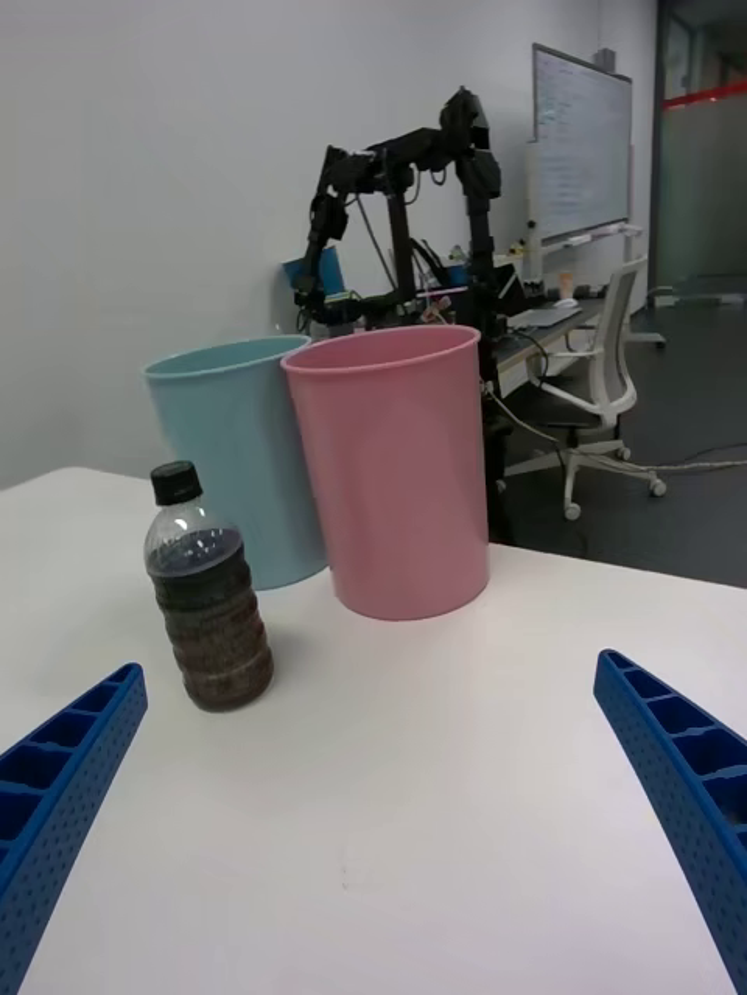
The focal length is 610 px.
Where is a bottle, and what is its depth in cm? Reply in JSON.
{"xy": [201, 579], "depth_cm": 40.5}
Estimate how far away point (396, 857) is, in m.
0.326
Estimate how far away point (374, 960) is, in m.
0.280
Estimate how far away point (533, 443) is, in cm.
289.5
